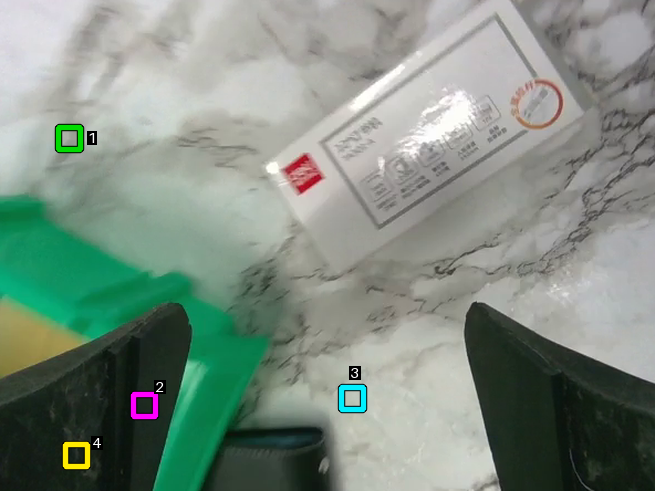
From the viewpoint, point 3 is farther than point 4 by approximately 149 mm.
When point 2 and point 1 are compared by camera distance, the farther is point 1.
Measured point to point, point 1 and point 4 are 204 mm apart.
